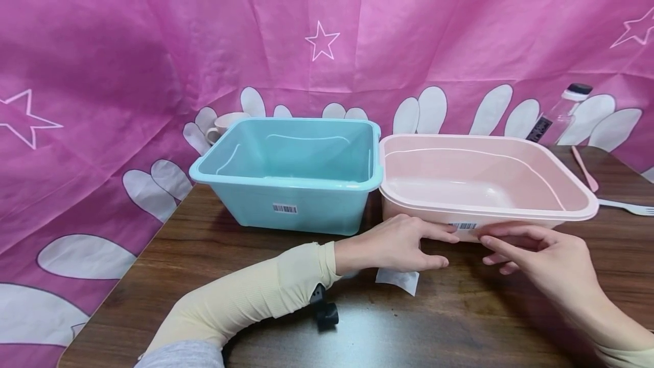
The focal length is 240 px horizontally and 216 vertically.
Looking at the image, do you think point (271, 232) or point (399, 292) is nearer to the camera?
point (399, 292)

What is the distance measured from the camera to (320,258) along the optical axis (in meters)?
0.283

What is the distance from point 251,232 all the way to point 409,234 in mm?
292

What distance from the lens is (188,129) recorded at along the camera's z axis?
539 mm

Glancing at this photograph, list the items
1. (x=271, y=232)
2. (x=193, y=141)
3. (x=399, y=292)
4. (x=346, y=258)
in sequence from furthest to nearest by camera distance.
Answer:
1. (x=193, y=141)
2. (x=271, y=232)
3. (x=399, y=292)
4. (x=346, y=258)

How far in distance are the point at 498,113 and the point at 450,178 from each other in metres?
0.268

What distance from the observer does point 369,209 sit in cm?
49.6

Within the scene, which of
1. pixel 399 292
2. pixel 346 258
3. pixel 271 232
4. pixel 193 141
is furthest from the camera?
pixel 193 141

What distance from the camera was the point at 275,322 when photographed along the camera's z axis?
12.50 inches

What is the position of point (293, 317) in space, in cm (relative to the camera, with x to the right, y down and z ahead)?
(-3.8, 19.5, 31.1)

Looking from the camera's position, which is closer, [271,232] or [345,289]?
[345,289]

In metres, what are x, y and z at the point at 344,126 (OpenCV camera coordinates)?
(0.043, -0.124, 0.453)

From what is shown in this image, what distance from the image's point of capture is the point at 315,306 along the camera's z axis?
0.930 feet

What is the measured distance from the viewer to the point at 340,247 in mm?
290

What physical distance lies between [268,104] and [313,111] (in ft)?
0.418

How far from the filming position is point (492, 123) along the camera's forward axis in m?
0.600

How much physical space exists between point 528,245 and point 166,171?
0.625m

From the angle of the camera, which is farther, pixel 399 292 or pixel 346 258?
pixel 399 292

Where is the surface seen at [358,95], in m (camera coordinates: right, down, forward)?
(0.085, -0.230, 0.549)

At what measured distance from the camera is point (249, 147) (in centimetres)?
48.7

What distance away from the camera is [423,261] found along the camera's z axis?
27.4 centimetres

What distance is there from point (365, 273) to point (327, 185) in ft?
0.557

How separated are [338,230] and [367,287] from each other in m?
0.111
